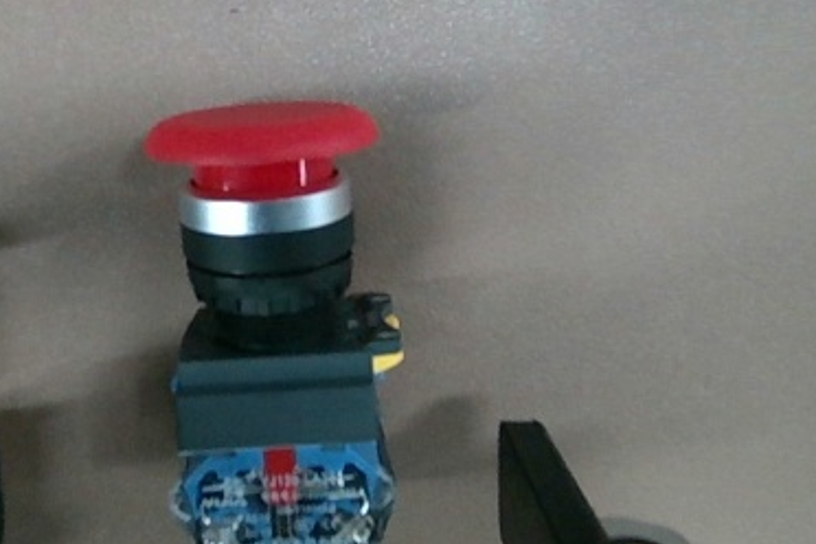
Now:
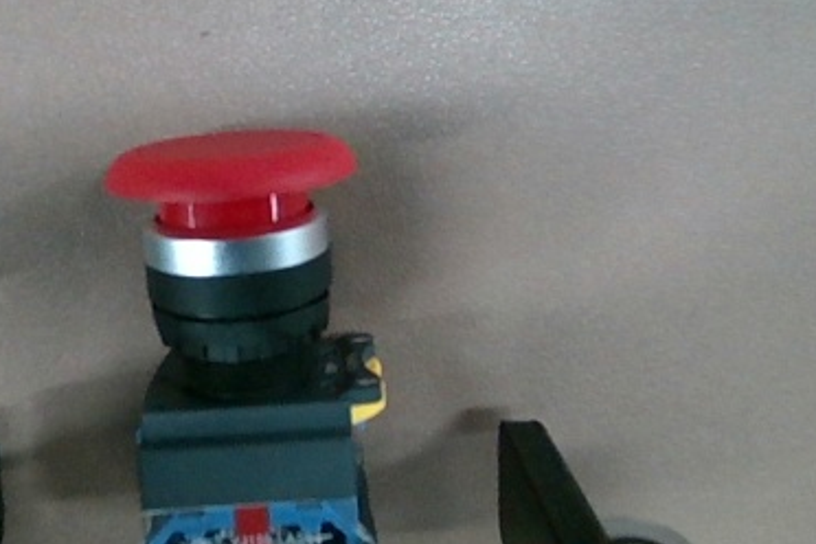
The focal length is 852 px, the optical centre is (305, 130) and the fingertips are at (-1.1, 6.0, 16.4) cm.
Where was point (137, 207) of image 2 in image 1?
[171, 172]
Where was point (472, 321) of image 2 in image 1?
[483, 283]
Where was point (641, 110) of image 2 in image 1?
[644, 86]
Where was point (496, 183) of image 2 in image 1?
[507, 153]
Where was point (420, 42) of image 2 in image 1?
[436, 20]
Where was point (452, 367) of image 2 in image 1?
[464, 326]
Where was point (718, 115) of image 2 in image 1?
[717, 91]
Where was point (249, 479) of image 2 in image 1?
[278, 423]
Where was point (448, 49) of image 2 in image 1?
[463, 27]
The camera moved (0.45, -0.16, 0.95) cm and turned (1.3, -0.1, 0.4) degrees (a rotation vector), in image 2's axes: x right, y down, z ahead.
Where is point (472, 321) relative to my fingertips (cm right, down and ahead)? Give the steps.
In image 1: (483, 283)
Lens distortion: small
Without the rotation = (483, 283) rotated by (-1.3, 0.1, -0.4) degrees = (486, 302)
Disparity in y = 302 - 321 = -19 px
Pixels from centre = 302 - 130 = 172 px
Depth = (focal length * move down - pixels from centre * move ahead) / disparity = (852 * (-0.16) - 172 * 0.95) / (-19) = (-136.32 - 163.4) / (-19) = -299.72 / (-19) = 15.8 cm
Right of the camera = (x - centre x) * depth / focal length = (472 - 305) * 15.8 / 852 = 3.1 cm
Down from the camera = (y - centre y) * depth / focal length = (321 - 130) * 15.8 / 852 = 3.5 cm
Offset = (right, down, depth) - fingertips = (3.1, 3.5, 15.8) - (-1.1, 6.0, 16.4) = (4.2, -2.5, -0.6) cm
Between the fingers? no
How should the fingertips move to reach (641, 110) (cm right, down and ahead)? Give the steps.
In image 1: (644, 86)
Lens distortion: small
Without the rotation = (644, 86) rotated by (-1.3, 0.1, -0.4) degrees = (645, 103)
Disparity in y = 103 - 110 = -7 px, too small to triangulate
Depth ~ 15.2 cm
Right of the camera = (x - centre x) * depth / focal length = (641 - 305) * 15.2 / 852 = 6.0 cm
Down from the camera = (y - centre y) * depth / focal length = (110 - 130) * 15.2 / 852 = -0.4 cm
Offset = (right, down, depth) - fingertips = (6.0, -0.4, 15.2) - (-1.1, 6.0, 16.4) = (7.1, -6.4, -1.2) cm
Between the fingers? no
